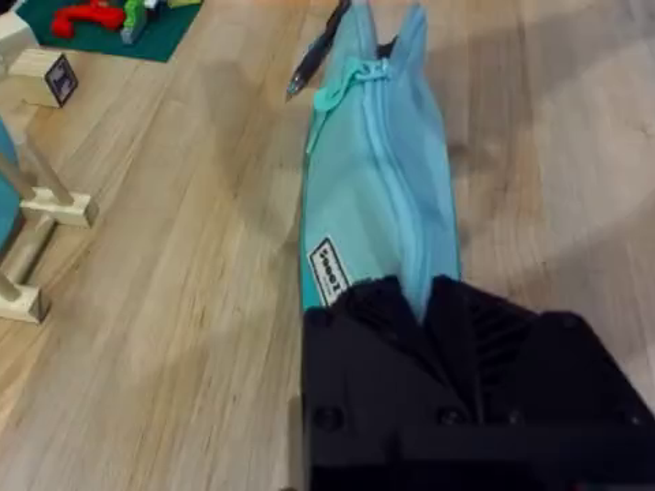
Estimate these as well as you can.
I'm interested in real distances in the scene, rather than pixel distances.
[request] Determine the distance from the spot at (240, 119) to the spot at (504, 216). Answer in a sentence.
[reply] The distance is about 193 millimetres.
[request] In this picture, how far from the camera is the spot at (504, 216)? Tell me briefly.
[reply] Roughly 318 millimetres from the viewpoint.
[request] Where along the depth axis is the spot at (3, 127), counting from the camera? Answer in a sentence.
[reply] I'd estimate 279 millimetres.
